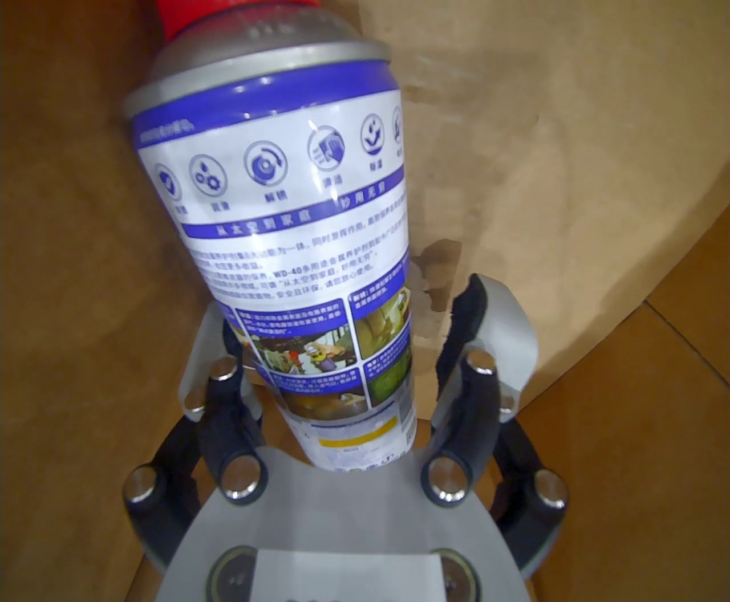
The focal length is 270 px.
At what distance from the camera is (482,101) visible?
8.8 centimetres

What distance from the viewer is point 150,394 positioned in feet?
0.332

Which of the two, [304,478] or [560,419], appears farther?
[560,419]

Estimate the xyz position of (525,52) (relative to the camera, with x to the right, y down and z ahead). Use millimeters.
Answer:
(53, -74, 78)

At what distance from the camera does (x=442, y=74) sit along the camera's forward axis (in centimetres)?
8.4

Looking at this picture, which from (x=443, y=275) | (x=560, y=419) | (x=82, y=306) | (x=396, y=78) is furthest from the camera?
(x=560, y=419)

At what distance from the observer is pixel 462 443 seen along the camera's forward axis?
6.0 centimetres

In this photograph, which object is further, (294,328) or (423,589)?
(294,328)

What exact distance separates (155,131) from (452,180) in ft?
0.309

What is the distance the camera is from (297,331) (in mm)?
67

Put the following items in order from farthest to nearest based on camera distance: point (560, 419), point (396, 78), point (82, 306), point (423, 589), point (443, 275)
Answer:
point (560, 419), point (443, 275), point (396, 78), point (82, 306), point (423, 589)

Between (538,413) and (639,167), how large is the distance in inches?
6.29

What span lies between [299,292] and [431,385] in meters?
0.153

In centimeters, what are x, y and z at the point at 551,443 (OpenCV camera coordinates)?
(12.6, 9.7, 16.6)

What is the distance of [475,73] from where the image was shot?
8.3cm

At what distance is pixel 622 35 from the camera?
0.071 metres

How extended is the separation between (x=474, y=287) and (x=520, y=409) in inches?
6.12

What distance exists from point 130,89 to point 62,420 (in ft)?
0.268

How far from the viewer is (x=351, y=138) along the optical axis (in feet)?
0.157

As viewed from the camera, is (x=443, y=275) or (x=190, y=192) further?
(x=443, y=275)

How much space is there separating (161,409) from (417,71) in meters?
0.160

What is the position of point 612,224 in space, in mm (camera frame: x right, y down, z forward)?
(110, -29, 109)

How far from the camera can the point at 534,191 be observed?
0.104 meters
